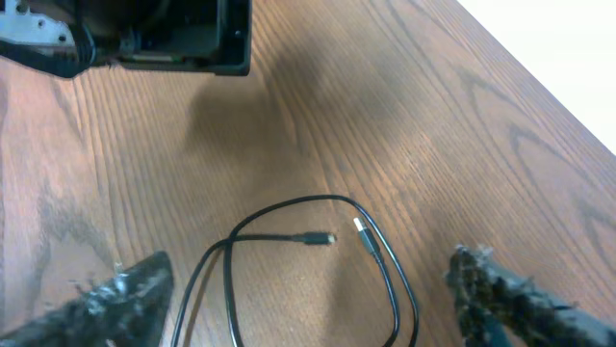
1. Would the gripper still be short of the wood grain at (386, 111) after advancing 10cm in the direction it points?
Yes
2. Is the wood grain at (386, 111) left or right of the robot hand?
Right
